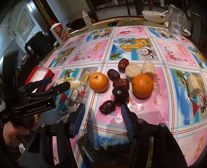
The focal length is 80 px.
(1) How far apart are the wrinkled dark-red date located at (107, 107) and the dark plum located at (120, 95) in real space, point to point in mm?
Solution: Around 28mm.
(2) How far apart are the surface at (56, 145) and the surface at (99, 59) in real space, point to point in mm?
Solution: Around 239mm.
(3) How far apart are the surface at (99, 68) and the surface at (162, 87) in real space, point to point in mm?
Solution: Around 146mm.
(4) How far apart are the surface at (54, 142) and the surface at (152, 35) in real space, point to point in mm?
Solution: Around 440mm.
